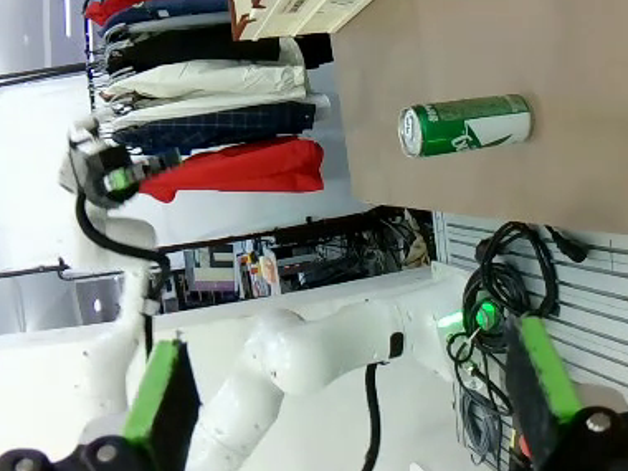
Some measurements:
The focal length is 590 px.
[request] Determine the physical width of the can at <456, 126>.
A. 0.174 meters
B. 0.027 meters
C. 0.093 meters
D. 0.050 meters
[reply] D
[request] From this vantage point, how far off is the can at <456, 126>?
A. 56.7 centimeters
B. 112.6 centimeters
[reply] A
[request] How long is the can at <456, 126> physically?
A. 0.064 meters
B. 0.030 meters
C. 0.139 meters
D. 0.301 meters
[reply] C
